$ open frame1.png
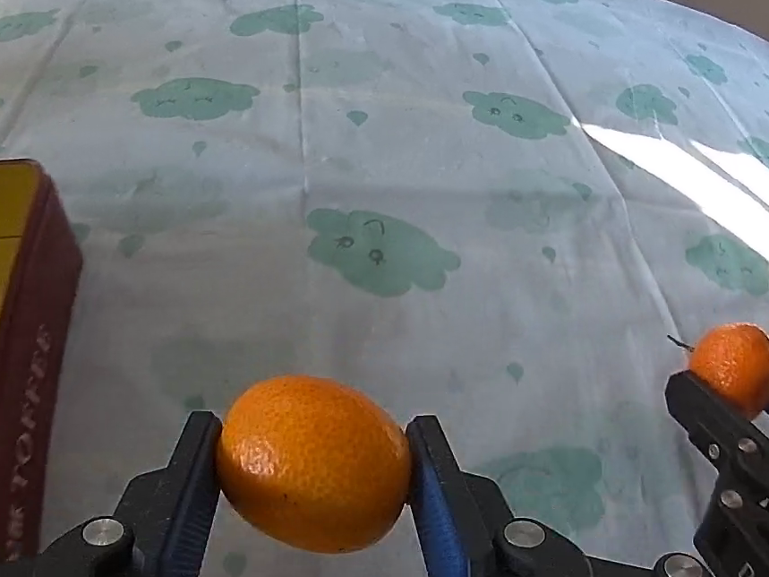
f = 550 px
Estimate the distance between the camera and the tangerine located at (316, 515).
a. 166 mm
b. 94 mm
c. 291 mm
b. 94 mm
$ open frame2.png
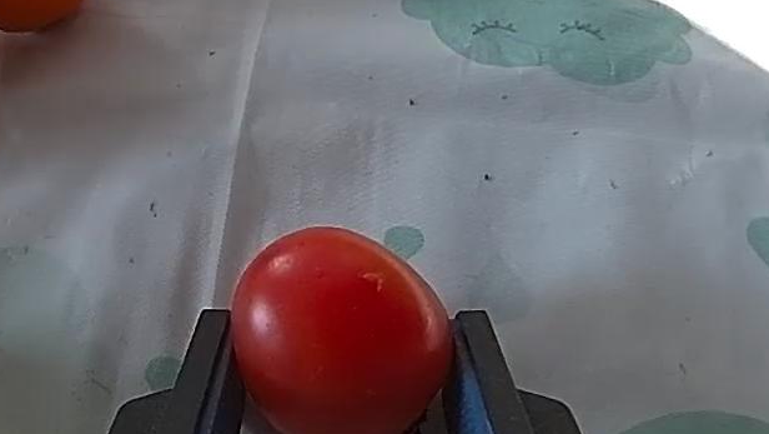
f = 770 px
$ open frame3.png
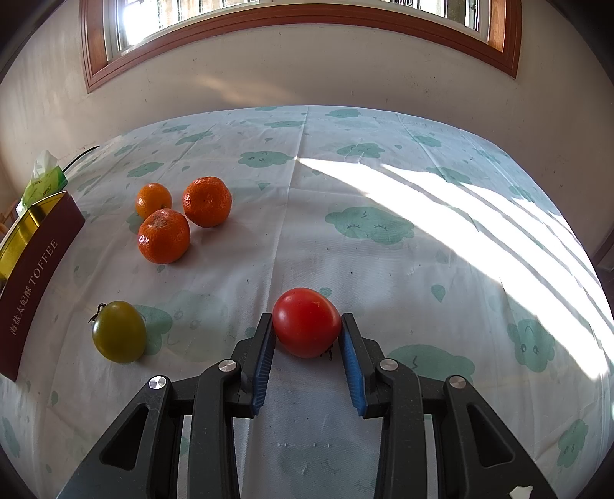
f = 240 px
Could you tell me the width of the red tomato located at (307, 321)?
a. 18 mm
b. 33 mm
b. 33 mm
